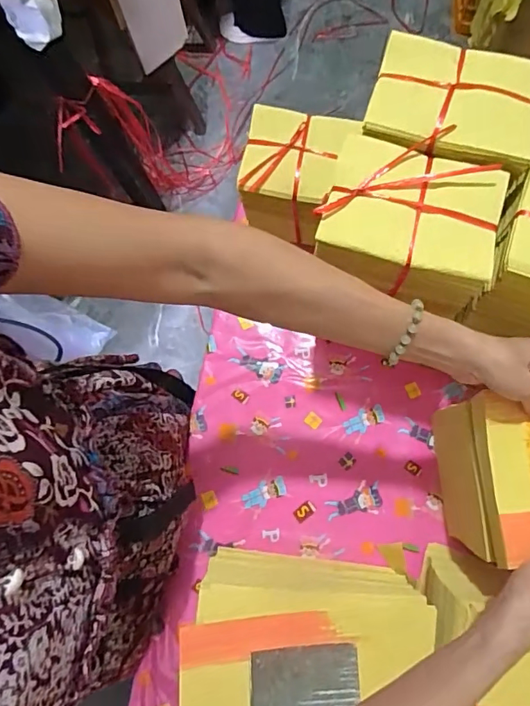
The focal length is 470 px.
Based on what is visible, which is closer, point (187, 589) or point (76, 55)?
point (187, 589)

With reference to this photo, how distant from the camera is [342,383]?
2.157 ft

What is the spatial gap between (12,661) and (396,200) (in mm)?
419

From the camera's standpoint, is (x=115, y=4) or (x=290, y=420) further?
(x=115, y=4)

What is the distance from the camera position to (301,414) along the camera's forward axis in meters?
0.65

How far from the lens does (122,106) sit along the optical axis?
1175 mm

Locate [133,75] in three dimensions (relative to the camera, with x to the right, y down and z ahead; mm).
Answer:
(-378, -847, 1505)

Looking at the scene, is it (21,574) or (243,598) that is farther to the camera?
(243,598)

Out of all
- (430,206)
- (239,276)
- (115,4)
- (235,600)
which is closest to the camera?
(239,276)

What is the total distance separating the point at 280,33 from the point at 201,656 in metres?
1.87

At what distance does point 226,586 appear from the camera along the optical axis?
487 millimetres

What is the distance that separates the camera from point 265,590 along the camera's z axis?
485 millimetres

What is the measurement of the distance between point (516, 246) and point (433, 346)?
0.421 feet

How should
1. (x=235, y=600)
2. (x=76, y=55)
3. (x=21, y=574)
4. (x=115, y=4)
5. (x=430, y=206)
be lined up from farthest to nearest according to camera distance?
1. (x=76, y=55)
2. (x=115, y=4)
3. (x=235, y=600)
4. (x=430, y=206)
5. (x=21, y=574)

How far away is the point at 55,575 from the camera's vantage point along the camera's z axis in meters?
0.30

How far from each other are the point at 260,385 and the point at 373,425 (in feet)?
0.55

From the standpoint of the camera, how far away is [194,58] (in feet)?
5.54

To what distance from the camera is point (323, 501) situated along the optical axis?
62.5 cm

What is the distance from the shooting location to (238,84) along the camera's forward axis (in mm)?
1641

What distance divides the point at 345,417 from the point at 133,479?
0.972ft

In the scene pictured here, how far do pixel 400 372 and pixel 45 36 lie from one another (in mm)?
838

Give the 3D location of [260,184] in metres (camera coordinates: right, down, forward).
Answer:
(0.002, -0.207, 0.585)

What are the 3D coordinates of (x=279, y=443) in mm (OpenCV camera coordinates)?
(28, 124, 648)
